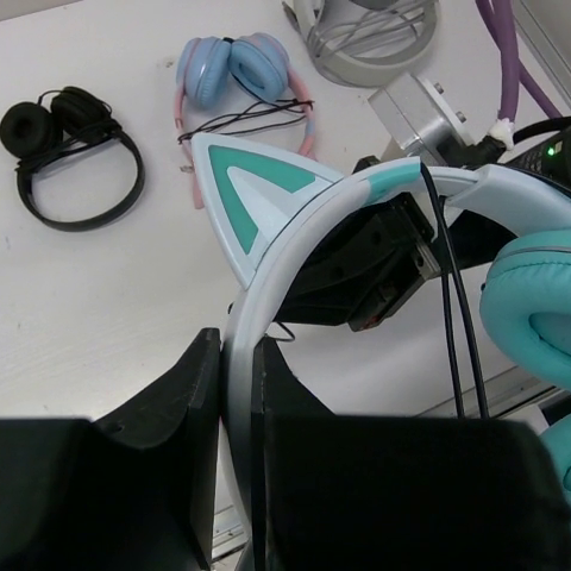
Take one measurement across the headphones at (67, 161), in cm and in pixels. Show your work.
Actual size ≈ 14.3 cm
Edges: (16, 182), (129, 137)
Size in the image = sqrt((129 - 16)^2 + (182 - 137)^2) = 122 px
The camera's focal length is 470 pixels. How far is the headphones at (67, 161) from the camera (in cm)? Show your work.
Depth = focal length * actual size / size in the image = 470 * 14.3 / 122 = 55.1 cm
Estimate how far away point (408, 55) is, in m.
0.629
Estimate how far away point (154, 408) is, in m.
0.085
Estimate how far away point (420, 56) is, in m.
0.627
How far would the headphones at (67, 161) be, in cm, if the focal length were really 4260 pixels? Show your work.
Depth = focal length * actual size / size in the image = 4260 * 14.3 / 122 = 499.3 cm
